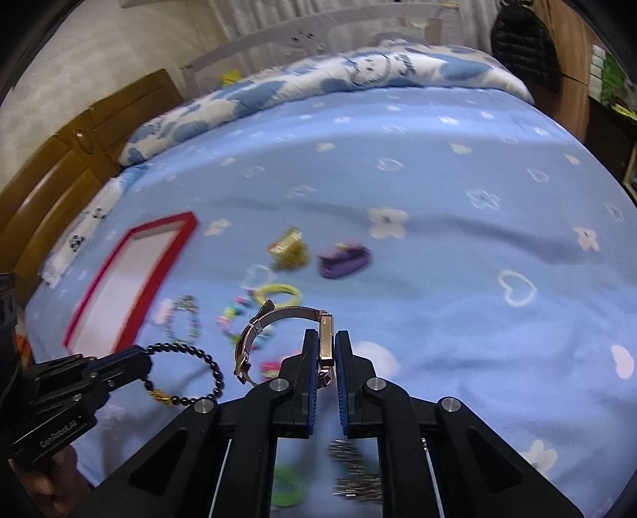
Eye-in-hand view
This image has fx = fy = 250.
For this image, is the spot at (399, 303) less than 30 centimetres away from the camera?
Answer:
yes
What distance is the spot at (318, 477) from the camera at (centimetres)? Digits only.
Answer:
11.9
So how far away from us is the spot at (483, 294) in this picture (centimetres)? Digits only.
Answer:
17.1
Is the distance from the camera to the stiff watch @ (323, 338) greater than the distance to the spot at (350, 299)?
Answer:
no
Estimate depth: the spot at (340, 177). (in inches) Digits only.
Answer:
13.4
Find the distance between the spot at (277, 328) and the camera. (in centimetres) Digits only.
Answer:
20.3
